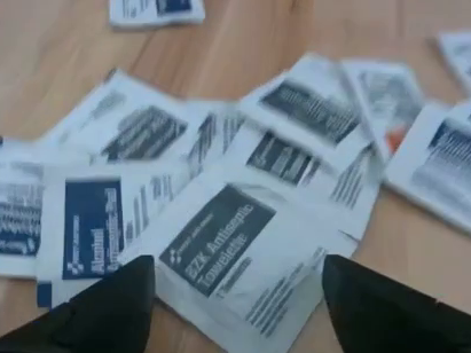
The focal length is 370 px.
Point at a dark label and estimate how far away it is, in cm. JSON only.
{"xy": [203, 252], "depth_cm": 11.8}
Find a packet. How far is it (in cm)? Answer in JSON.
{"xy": [463, 171], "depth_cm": 13.4}
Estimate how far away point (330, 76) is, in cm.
16.4
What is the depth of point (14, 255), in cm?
11.9
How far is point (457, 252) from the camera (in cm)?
12.0
